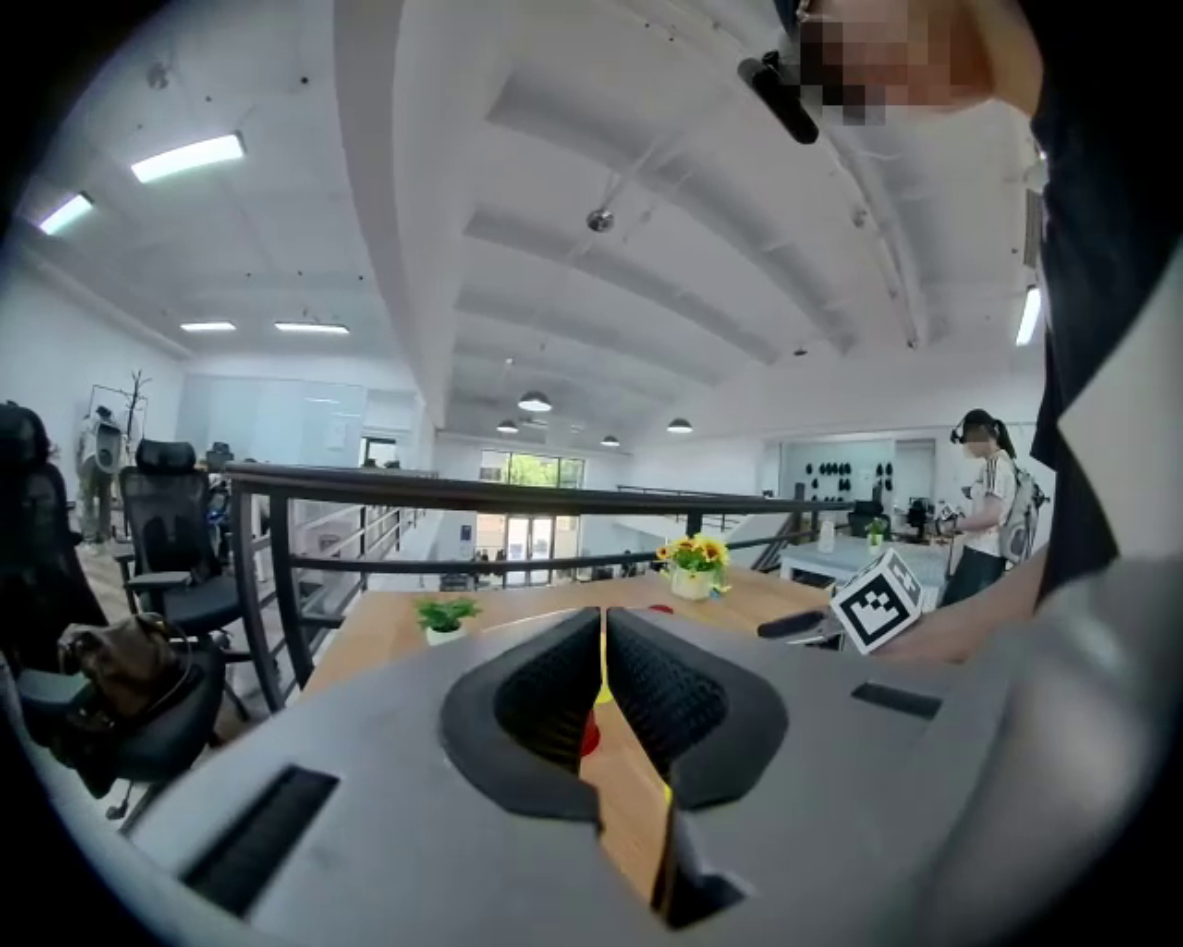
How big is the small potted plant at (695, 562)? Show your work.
True size: about 16.4 cm
Edge pixels: (685, 537), (709, 595)
Size in pixels = sqrt((709 - 685)^2 + (595 - 537)^2) = 63 px
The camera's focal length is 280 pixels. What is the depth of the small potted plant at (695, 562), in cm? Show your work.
Distance = focal length * true size / size in pixels = 280 * 16.4 / 63 = 72.9 cm
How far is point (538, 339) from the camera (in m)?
4.608
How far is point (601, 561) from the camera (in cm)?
93.2
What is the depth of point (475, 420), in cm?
652.2
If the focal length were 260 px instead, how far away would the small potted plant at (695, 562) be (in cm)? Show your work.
Distance = focal length * true size / size in pixels = 260 * 16.4 / 63 = 67.7 cm
